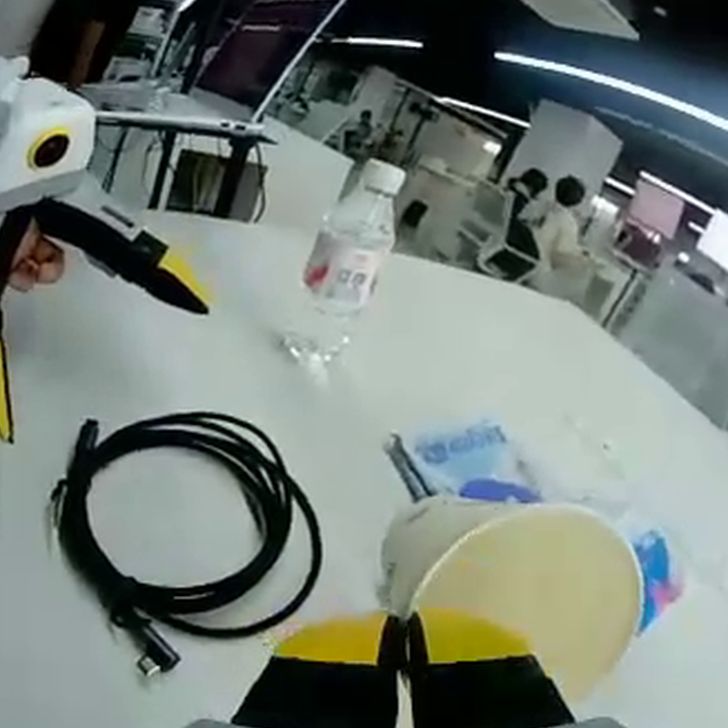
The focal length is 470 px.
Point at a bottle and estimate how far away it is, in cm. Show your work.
Location: (355, 243)
Edge pixels: (311, 250), (378, 275)
Apparent size = √((378 − 311)² + (275 − 250)²) = 72 px
Actual size ≈ 5.6 cm
Distance = focal length × actual size / apparent size = 470 × 5.6 / 72 = 36.6 cm
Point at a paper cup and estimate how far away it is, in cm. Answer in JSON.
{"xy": [553, 573], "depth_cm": 11.5}
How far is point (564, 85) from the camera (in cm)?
390.7
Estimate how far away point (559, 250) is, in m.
3.303
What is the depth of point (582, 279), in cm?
345.7
